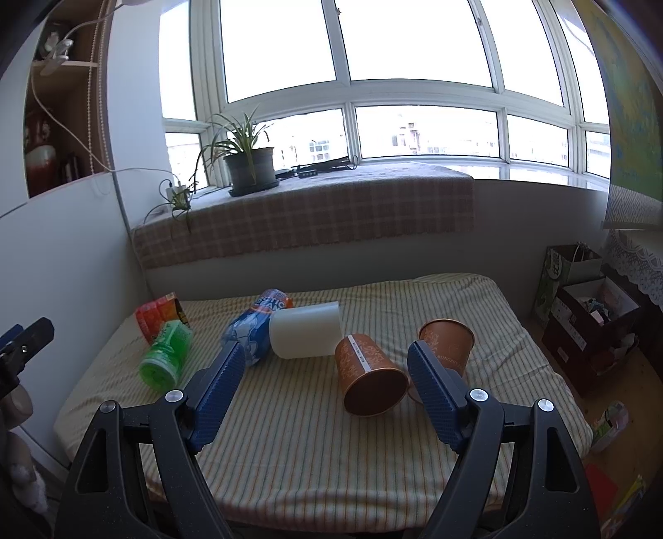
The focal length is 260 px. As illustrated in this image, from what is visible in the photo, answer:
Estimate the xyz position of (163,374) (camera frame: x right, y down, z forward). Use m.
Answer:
(-0.229, 0.137, 0.284)

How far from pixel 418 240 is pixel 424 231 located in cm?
2.5

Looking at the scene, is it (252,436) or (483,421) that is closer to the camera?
(483,421)

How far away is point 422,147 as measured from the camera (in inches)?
44.00

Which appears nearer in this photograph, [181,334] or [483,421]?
[483,421]

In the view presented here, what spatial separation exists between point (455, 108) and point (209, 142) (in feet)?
4.220

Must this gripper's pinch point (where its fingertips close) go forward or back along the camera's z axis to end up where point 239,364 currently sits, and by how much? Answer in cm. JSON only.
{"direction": "back", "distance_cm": 2.8}

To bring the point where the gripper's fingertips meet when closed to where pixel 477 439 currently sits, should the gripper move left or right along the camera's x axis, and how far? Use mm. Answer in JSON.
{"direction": "right", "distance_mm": 39}

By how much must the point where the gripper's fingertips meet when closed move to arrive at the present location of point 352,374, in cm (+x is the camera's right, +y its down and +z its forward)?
(2.4, 6.0, 10.7)

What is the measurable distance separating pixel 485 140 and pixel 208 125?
147.1 cm

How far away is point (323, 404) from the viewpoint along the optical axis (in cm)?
27.2

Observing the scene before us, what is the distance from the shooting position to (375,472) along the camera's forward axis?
18.5 cm

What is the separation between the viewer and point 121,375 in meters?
0.322

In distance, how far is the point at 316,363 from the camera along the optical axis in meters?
0.334

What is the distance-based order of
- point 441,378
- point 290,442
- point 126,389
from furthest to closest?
point 126,389 > point 290,442 > point 441,378

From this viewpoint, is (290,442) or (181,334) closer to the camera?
(290,442)

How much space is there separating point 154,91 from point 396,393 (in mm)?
1105

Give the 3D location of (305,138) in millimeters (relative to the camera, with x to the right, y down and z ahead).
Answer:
(-108, -687, 1146)

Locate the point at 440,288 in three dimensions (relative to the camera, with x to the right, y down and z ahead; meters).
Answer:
(0.207, 0.023, 0.431)

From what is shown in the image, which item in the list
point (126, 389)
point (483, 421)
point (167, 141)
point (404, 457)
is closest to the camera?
point (483, 421)

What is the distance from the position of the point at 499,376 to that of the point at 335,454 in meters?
0.216

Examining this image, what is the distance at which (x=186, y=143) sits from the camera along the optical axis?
37.19 inches

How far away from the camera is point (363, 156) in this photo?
1.163 metres

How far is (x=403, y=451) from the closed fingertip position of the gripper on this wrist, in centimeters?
17.1

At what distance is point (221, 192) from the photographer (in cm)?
85.1

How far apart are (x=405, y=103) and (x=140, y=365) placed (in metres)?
1.376

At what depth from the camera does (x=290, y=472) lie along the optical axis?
0.196 metres
